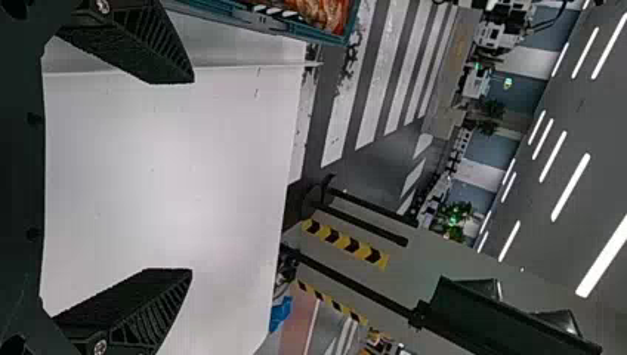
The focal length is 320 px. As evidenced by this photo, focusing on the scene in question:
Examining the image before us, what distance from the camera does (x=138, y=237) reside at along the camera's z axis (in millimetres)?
435

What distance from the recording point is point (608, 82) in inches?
222.04

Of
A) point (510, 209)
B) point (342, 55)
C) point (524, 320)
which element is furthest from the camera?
point (510, 209)

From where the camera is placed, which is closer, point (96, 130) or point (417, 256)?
point (96, 130)

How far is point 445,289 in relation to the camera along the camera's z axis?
167.0 cm

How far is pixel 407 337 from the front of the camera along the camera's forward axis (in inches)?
100.71

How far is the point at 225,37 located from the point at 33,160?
37.9cm

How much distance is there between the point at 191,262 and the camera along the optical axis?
553mm

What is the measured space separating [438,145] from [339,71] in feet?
28.133

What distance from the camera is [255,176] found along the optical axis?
62.7 cm

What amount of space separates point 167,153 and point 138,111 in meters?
0.073

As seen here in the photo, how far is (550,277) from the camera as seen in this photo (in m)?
4.578

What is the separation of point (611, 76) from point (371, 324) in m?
6.302

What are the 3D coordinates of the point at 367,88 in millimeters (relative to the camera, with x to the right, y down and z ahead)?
(514, -842, 3065)

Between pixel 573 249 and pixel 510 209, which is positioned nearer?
pixel 573 249

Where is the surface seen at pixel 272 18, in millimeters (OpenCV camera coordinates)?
(-38, -145, 294)

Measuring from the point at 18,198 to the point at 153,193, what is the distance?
1.094 feet

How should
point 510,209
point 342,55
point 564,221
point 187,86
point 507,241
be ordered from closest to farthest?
point 187,86 < point 342,55 < point 564,221 < point 507,241 < point 510,209

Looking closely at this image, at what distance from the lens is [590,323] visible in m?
2.278

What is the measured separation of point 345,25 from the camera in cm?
38.9

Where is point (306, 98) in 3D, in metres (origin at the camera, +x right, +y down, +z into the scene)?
(-0.046, -0.525, 2.170)

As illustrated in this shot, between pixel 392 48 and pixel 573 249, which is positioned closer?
pixel 392 48

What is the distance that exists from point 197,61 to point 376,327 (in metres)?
2.776
